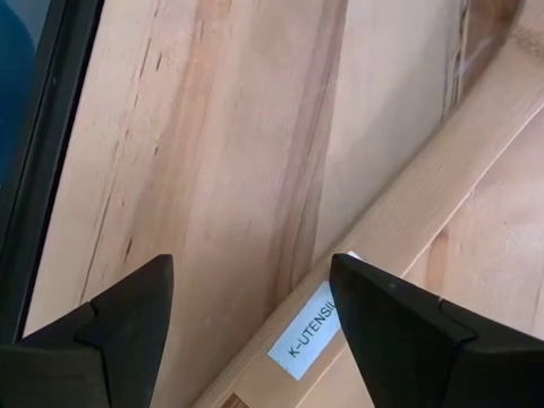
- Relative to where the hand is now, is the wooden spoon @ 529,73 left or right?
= right
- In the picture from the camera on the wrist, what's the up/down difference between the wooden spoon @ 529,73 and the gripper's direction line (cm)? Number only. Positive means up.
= 5.4
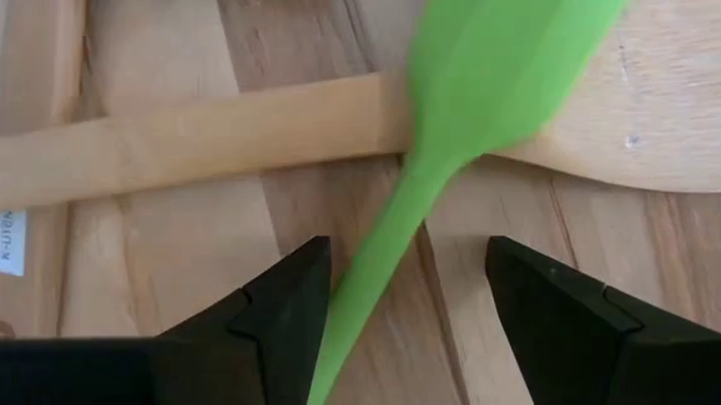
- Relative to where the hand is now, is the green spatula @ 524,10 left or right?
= right
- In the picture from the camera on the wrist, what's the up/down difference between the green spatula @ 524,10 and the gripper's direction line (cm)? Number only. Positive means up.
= 5.9
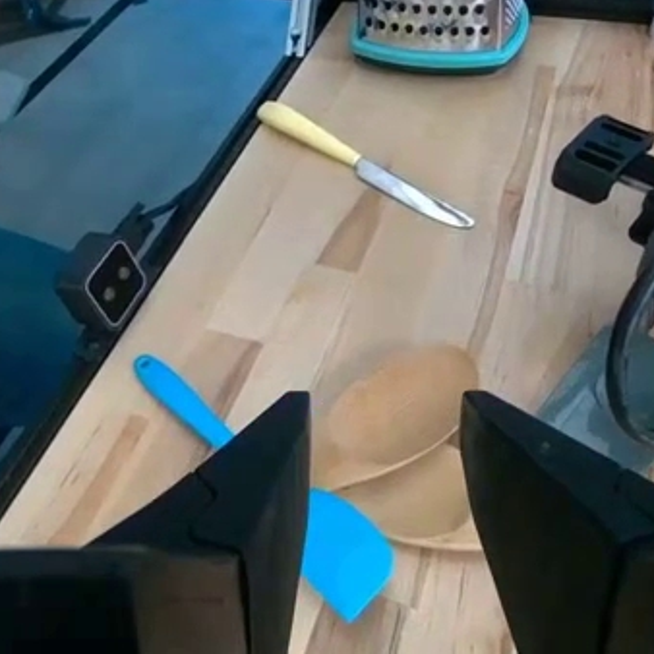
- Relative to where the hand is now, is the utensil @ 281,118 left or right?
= left
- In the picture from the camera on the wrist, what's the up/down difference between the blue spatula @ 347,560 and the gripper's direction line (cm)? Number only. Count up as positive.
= -15.3
